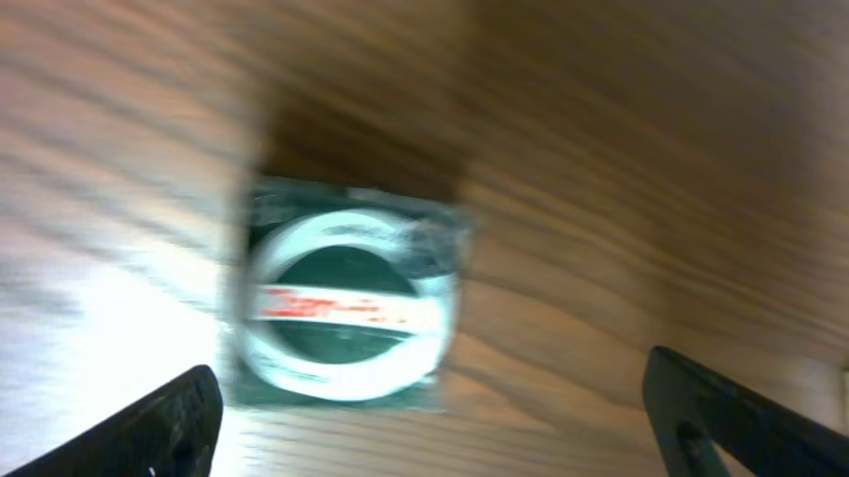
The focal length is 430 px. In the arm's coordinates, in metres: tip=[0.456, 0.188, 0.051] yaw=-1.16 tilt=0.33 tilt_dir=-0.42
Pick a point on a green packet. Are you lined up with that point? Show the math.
Green packet: pixel (346, 290)
Where the gripper would land: (395, 339)
Offset right in the image ≈ -0.013 m
Offset up in the image ≈ 0.015 m
Image right, in the arm's axes = (cos(yaw), sin(yaw)) = (cos(-1.16), sin(-1.16)) = (0.399, -0.917)
Image up, in the arm's axes = (-sin(yaw), cos(yaw)) = (0.917, 0.399)
Move = offset right × image right + offset up × image up = -0.013 × (0.399, -0.917) + 0.015 × (0.917, 0.399) = (0.009, 0.018) m
Target = tip + move = (0.456, 0.188) + (0.009, 0.018) = (0.465, 0.206) m
Distance to move = √(0.009² + 0.018²) = 0.02012 m
Lined up (within 0.02 m)? 0.02012 ≥ 0.02, so no
